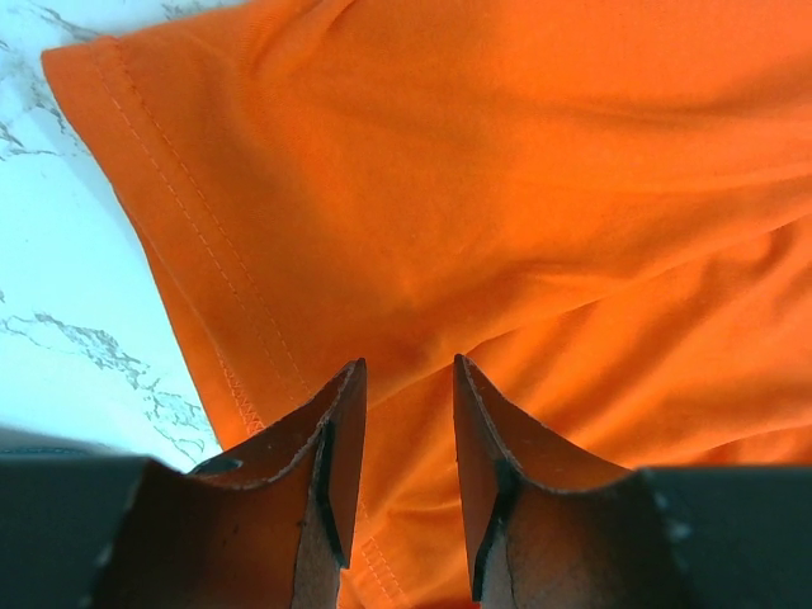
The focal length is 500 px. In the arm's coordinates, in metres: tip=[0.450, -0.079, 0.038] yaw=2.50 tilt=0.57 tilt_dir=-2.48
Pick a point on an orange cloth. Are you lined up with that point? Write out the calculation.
Orange cloth: pixel (551, 190)
Where the gripper would land: (399, 344)
Gap right in the picture ≈ 0.049 m
Gap up in the picture ≈ 0.049 m
Picture right, in the arm's axes = (cos(yaw), sin(yaw)) = (cos(2.50), sin(2.50)) = (-0.801, 0.598)
Picture up, in the arm's axes = (-sin(yaw), cos(yaw)) = (-0.598, -0.801)
Move = gap right · picture right + gap up · picture up = 0.049 · (-0.801, 0.598) + 0.049 · (-0.598, -0.801) = (-0.069, -0.010) m
New position = tip + move = (0.450, -0.079) + (-0.069, -0.010) = (0.381, -0.089) m
Distance to move = √((-0.069)² + (-0.010)²) = 0.070 m
Lined up (within 0.02 m)? 0.070 ≥ 0.02, so no
